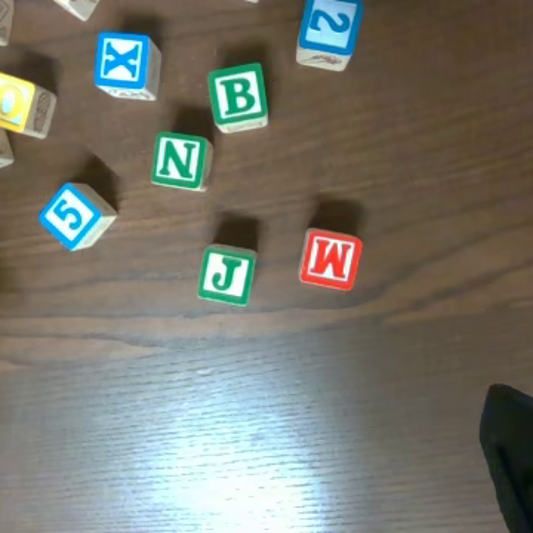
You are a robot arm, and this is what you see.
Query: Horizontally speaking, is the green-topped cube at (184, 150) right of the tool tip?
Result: No
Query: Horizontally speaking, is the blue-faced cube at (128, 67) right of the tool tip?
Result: No
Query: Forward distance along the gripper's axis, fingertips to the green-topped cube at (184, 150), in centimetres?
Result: Roughly 20.4 centimetres ahead of the tips.
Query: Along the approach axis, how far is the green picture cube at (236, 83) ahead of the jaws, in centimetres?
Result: Still 21.2 centimetres.
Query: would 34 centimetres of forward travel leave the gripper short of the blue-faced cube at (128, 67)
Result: No
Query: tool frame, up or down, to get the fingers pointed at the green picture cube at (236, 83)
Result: You'd move up.
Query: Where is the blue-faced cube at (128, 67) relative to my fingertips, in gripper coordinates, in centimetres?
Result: It's 5.4 centimetres left, 6.0 centimetres up and 22.1 centimetres forward in the gripper's frame.
